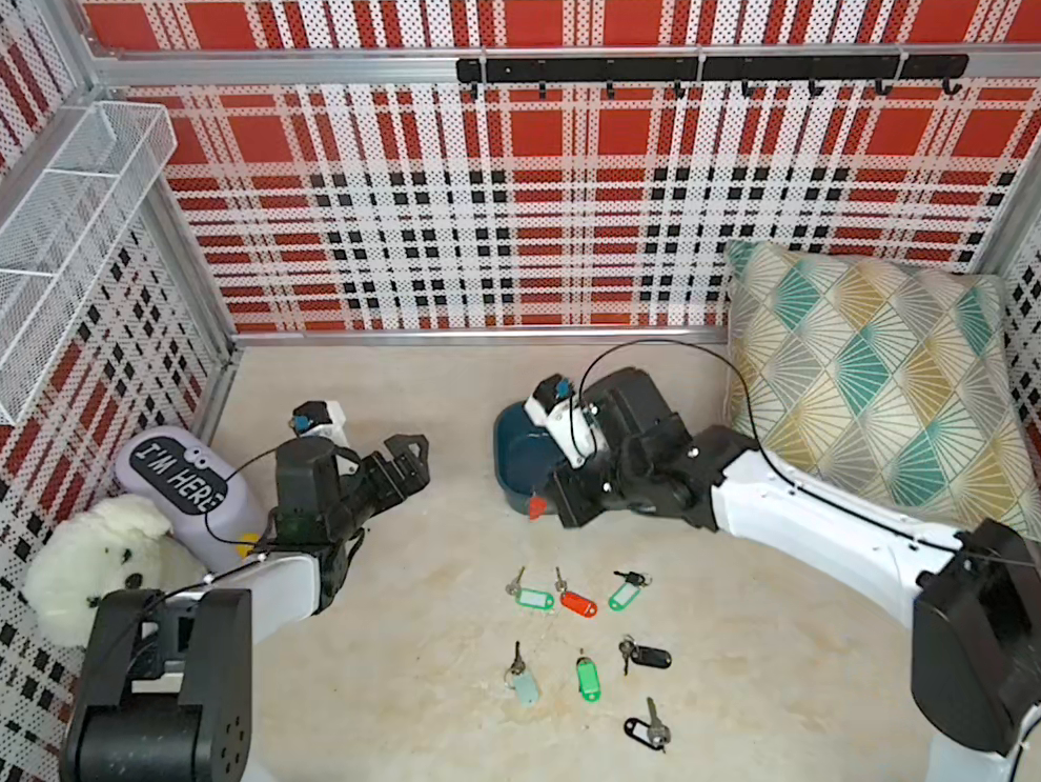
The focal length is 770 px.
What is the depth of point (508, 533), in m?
1.017
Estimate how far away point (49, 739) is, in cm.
85.1
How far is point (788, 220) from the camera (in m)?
1.133
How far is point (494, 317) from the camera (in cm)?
128.2
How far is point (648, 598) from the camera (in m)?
0.956
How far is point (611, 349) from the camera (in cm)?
78.9
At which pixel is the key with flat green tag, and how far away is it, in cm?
(541, 600), 94.8 cm
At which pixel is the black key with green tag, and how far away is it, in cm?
(625, 594), 95.4 cm
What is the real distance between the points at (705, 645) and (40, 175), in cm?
89.5
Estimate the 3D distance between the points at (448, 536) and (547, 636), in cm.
19.2
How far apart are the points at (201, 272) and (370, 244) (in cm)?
26.2
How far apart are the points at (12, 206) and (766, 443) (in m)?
0.859
